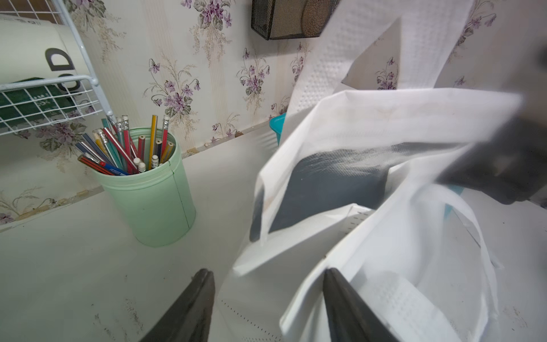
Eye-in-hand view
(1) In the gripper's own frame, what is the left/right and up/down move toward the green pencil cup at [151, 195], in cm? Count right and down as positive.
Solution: (-15.4, 5.3)
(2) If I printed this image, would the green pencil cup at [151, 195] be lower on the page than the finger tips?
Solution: no
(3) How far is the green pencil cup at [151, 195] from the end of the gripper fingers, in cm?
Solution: 21.8
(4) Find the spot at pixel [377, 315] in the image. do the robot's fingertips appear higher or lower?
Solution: higher
